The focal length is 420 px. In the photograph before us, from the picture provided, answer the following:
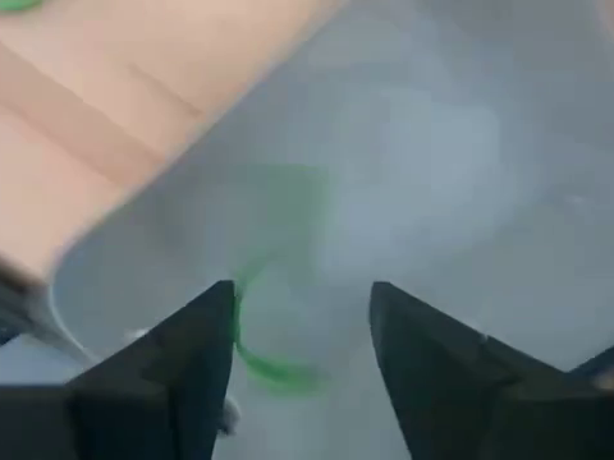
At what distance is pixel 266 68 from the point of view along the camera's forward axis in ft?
0.59

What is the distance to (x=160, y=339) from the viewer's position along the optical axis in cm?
6.6

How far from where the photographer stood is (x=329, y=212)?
20.3 cm

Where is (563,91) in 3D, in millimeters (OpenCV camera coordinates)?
(115, -63, 198)

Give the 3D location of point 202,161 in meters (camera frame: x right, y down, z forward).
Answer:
(-0.048, -0.031, 0.187)

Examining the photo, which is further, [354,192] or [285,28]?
[354,192]

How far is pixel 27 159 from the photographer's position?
182 millimetres

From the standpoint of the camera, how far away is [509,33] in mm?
187

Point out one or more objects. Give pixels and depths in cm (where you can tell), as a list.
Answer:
- green band (274, 321)
- bin (434, 192): 20.6 cm

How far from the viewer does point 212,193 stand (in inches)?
7.56

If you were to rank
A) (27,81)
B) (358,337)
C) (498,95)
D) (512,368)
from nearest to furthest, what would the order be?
(512,368) < (27,81) < (498,95) < (358,337)

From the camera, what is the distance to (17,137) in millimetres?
178

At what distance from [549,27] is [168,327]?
0.20 m

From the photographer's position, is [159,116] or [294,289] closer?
[159,116]

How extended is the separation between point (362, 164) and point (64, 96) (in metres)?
0.14

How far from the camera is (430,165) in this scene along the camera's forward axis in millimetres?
202

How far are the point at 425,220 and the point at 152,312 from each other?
0.14 metres

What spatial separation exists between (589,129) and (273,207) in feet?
0.50
